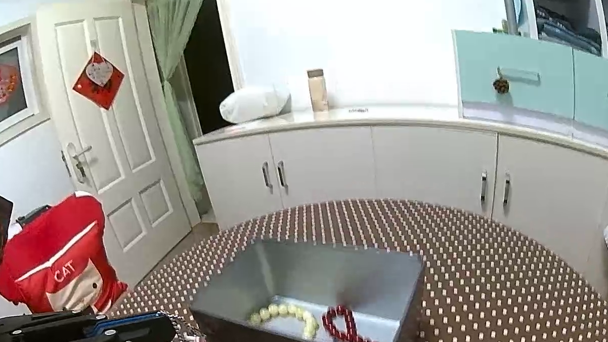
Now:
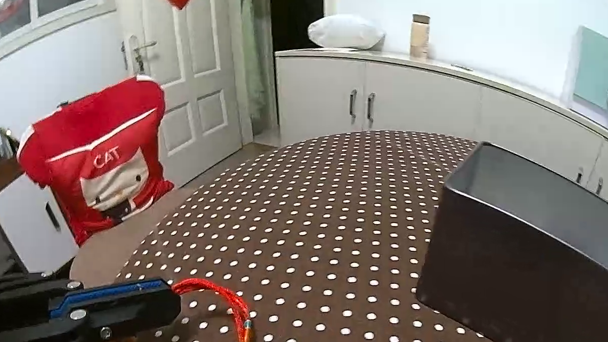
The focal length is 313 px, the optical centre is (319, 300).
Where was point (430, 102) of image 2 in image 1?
[331, 157]
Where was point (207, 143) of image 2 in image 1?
[158, 233]
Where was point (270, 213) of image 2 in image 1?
hidden
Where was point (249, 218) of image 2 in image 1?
hidden
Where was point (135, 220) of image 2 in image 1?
hidden
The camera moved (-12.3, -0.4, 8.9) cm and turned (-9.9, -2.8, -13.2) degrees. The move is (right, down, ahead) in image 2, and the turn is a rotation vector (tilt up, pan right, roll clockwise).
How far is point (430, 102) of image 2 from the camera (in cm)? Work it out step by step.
Same point in image 1: (331, 157)
Lens distortion: too large to triangulate
Depth ≈ 74.9 cm
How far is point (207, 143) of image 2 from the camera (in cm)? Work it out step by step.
Same point in image 1: (158, 233)
Lens distortion: too large to triangulate
Depth ≈ 174.3 cm
